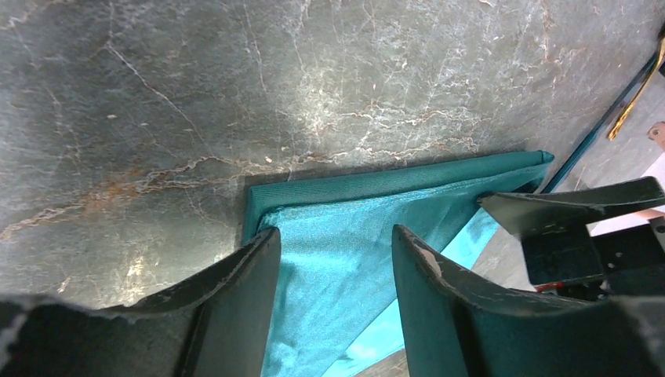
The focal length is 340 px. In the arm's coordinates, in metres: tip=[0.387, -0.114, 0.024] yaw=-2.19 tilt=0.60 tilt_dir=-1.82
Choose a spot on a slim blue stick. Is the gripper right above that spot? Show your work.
Slim blue stick: pixel (581, 148)
Spot straight below the gripper: (321, 218)
Offset right in the picture ≈ 0.295 m
Offset up in the picture ≈ -0.065 m (measured in the arm's xy plane; from this camera angle, the point appears above the landing spot)
Picture right, in the arm's axes = (cos(yaw), sin(yaw)) = (cos(-2.19), sin(-2.19)) = (-0.580, -0.814)
Picture up, in the arm's axes = (-sin(yaw), cos(yaw)) = (0.814, -0.580)
Move = offset right * picture right + offset up * picture up = 0.295 * (-0.580, -0.814) + (-0.065) * (0.814, -0.580) = (-0.224, -0.202) m
New position = tip + move = (0.387, -0.114) + (-0.224, -0.202) = (0.163, -0.316) m
Distance to move = sqrt((-0.224)^2 + (-0.202)^2) = 0.302 m
Lined up (within 0.02 m)? 0.302 >= 0.02, so no
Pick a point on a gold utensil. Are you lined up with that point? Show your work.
Gold utensil: pixel (637, 98)
Spot straight below the gripper: (321, 218)
Offset right in the picture ≈ 0.361 m
Offset up in the picture ≈ -0.030 m (measured in the arm's xy plane; from this camera angle, the point appears above the landing spot)
Picture right, in the arm's axes = (cos(yaw), sin(yaw)) = (cos(-2.19), sin(-2.19)) = (-0.580, -0.814)
Picture up, in the arm's axes = (-sin(yaw), cos(yaw)) = (0.814, -0.580)
Move = offset right * picture right + offset up * picture up = 0.361 * (-0.580, -0.814) + (-0.030) * (0.814, -0.580) = (-0.234, -0.276) m
New position = tip + move = (0.387, -0.114) + (-0.234, -0.276) = (0.153, -0.390) m
Distance to move = sqrt((-0.234)^2 + (-0.276)^2) = 0.362 m
Lined up (within 0.02 m)? 0.362 >= 0.02, so no
